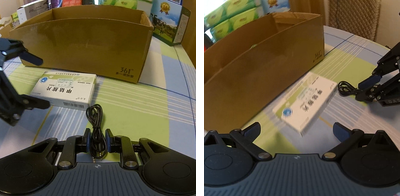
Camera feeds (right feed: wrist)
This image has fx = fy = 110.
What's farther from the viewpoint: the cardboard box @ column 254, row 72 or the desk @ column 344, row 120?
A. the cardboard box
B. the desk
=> B
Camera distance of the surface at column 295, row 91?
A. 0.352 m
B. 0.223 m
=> B
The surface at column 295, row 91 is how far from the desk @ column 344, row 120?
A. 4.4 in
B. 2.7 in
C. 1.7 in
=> A
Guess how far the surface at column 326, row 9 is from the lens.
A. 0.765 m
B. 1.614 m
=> A
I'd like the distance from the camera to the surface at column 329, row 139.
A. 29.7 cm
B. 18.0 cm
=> B
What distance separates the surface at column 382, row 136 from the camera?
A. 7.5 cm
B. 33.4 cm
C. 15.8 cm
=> A
